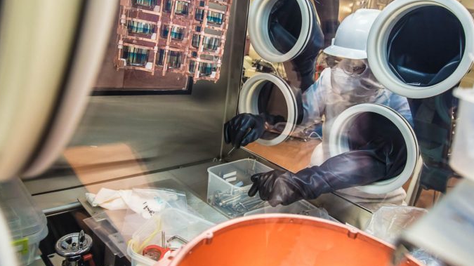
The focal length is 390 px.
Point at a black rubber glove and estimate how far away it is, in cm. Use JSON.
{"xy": [329, 175], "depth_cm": 99.2}
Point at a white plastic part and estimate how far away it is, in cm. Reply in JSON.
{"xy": [392, 21], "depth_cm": 92.6}
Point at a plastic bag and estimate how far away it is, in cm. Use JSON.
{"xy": [139, 200], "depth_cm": 104.8}
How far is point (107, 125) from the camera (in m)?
1.115
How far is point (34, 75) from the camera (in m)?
0.375
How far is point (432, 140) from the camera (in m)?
0.896
